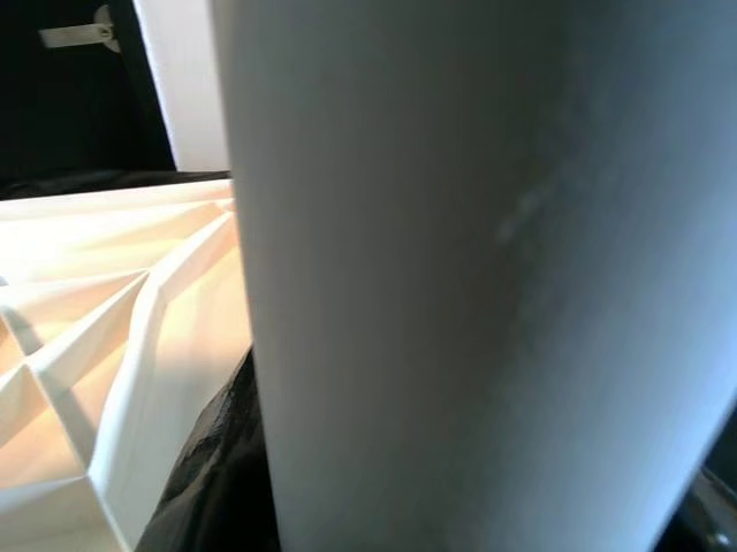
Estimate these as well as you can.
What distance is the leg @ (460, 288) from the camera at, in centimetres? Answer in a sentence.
The camera sees the leg @ (460, 288) at a depth of 5.1 centimetres.
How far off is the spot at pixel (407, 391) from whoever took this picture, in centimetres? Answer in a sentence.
The camera sees the spot at pixel (407, 391) at a depth of 5.7 centimetres.
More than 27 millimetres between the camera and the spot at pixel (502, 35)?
Yes.
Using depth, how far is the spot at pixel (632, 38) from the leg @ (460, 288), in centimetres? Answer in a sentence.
distance from the spot at pixel (632, 38) to the leg @ (460, 288) is roughly 2.9 centimetres
